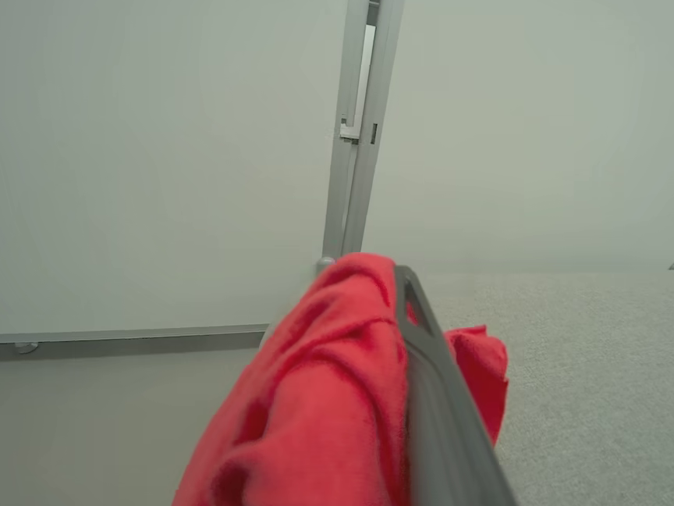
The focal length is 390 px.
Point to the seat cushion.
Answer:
(655, 402)

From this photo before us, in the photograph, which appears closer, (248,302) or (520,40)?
(520,40)

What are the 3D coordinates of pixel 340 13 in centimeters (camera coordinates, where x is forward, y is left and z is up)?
(58.8, -0.7, 35.8)

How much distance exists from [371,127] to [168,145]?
0.330 meters

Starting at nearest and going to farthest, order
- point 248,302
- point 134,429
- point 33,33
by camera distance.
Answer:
point 33,33
point 134,429
point 248,302

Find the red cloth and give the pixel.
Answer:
(320,410)

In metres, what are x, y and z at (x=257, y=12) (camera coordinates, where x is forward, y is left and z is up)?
(0.573, 0.112, 0.345)

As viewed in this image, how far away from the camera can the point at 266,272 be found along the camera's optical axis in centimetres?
75.8

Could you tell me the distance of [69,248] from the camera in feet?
2.230

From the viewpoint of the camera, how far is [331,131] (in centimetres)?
66.3

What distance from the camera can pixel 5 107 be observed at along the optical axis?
1.893 feet

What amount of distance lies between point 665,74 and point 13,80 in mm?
1102

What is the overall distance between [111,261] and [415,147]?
1.884 feet

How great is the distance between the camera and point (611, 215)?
0.828 m

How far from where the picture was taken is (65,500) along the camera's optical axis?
1.766ft

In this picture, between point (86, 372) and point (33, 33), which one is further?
point (86, 372)

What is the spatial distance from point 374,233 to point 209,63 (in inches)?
15.42

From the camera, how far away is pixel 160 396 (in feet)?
2.375

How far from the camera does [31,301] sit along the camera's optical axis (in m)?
0.708
